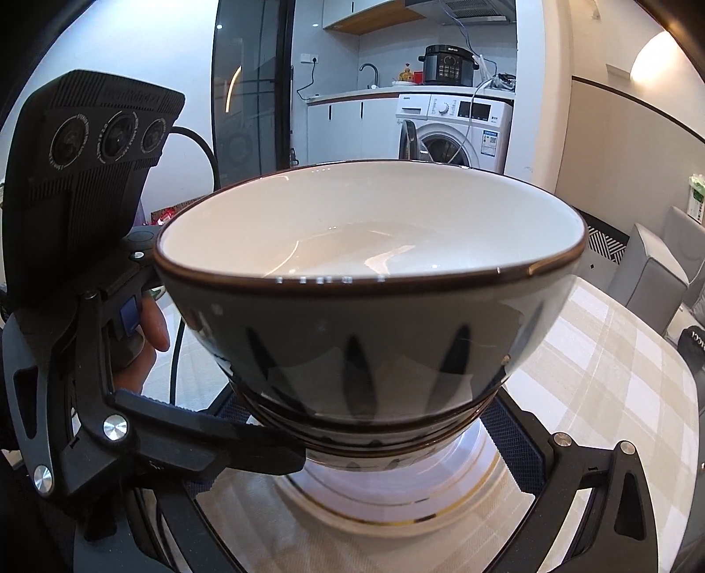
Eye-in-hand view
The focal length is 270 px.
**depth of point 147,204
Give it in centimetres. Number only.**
108.0

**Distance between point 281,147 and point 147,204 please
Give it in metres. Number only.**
1.299

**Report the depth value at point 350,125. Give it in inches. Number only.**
57.9

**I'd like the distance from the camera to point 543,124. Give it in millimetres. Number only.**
676

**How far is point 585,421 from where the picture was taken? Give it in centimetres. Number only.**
14.8

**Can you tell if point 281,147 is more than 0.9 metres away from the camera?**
Yes

